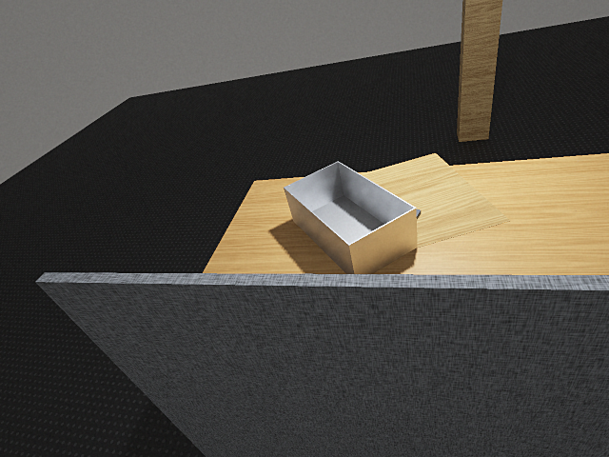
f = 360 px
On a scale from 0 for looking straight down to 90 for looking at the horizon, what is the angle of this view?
53 degrees.
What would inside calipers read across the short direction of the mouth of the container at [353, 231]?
18.0 centimeters.
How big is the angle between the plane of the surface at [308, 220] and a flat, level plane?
90 degrees.
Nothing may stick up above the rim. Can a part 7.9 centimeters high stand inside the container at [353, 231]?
Yes.
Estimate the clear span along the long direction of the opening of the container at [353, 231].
32.1 centimeters.
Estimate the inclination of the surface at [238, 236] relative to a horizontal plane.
0 degrees.
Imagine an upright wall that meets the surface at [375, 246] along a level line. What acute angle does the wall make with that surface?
0 degrees.
